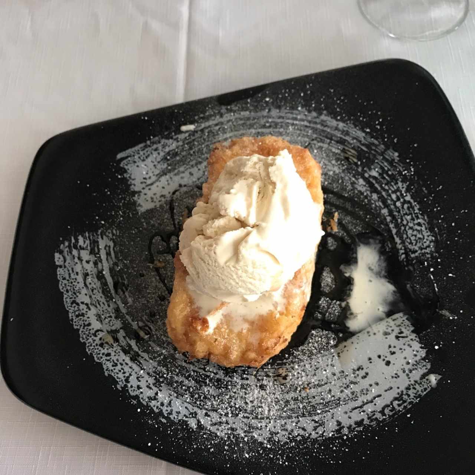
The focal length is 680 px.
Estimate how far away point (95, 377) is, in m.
0.379
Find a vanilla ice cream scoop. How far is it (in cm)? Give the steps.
Location: (251, 230)
Opposite edges: (203, 292), (295, 169)
Size in pixels = √((295 − 203)² + (292 − 169)²) = 154 px
Actual size ≈ 7.7 cm
Distance = focal length × actual size ÷ size in pixels = 680 × 7.7 ÷ 154 = 34.0 cm
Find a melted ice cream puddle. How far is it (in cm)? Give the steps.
Location: (369, 288)
Opposite edges: (366, 327), (373, 242)
Size in pixels = √((373 − 366)² + (327 − 242)²) = 85 px
Actual size ≈ 5.0 cm
Distance = focal length × actual size ÷ size in pixels = 680 × 5.0 ÷ 85 = 40.0 cm
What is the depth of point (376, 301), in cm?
39.2
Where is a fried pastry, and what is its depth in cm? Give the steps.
Location: (248, 252)
Opposite edges: (217, 362), (278, 138)
Size in pixels = √((278 − 217)² + (362 − 138)²) = 232 px
Actual size ≈ 12.1 cm
Distance = focal length × actual size ÷ size in pixels = 680 × 12.1 ÷ 232 = 35.5 cm
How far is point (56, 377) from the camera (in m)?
0.379
